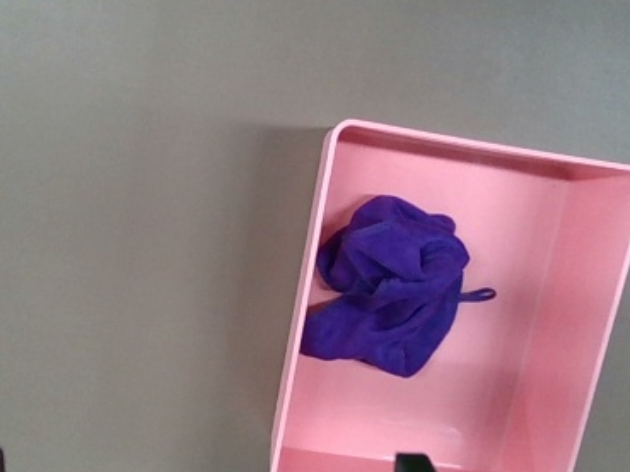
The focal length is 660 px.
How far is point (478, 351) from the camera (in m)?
0.612
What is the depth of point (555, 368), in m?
0.567
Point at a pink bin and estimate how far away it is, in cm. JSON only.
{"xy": [588, 329], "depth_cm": 52.9}
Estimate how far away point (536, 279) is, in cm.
60.0
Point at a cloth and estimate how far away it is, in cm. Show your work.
Pixel: (391, 284)
Endpoints: (319, 359), (453, 225)
Apparent size = √((453 − 319)² + (359 − 225)²) = 190 px
Actual size ≈ 16.6 cm
Depth = focal length × actual size ÷ apparent size = 660 × 16.6 ÷ 190 = 57.7 cm
